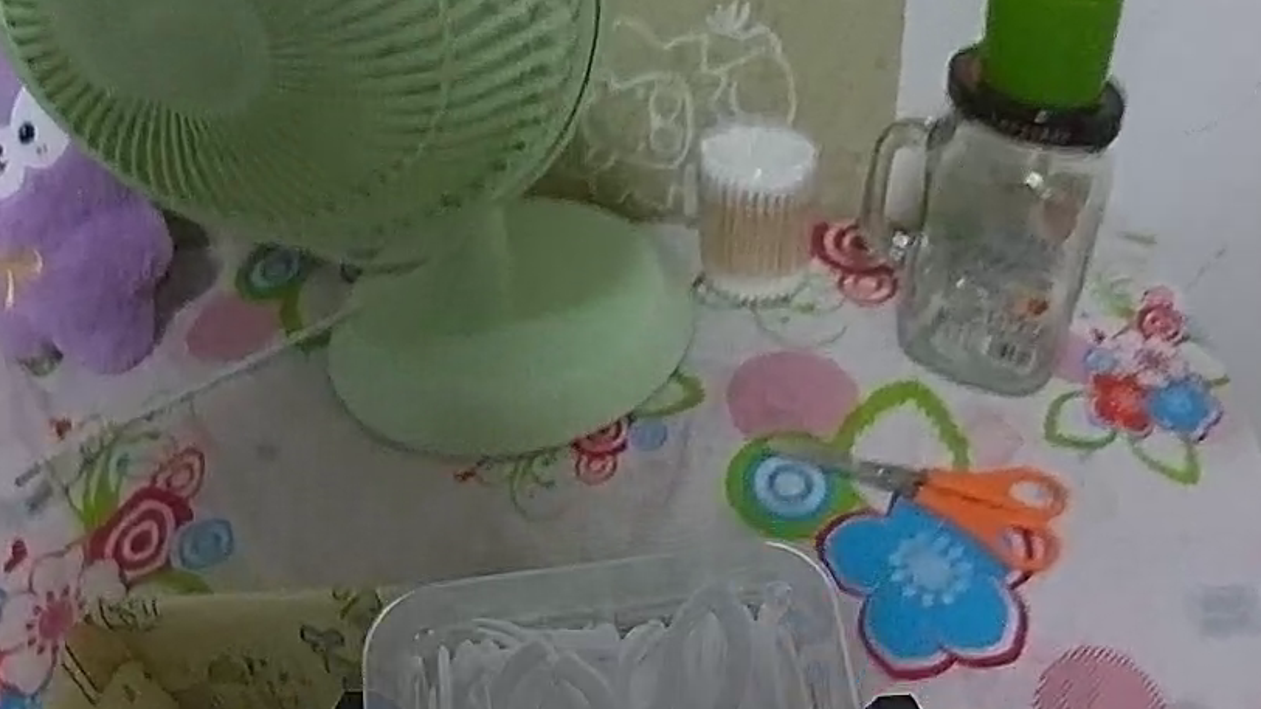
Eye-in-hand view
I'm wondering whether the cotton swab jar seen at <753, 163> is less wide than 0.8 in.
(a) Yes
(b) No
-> b
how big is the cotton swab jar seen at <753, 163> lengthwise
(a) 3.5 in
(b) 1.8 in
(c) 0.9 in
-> a
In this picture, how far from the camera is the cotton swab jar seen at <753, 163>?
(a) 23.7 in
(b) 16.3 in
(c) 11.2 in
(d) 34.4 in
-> b
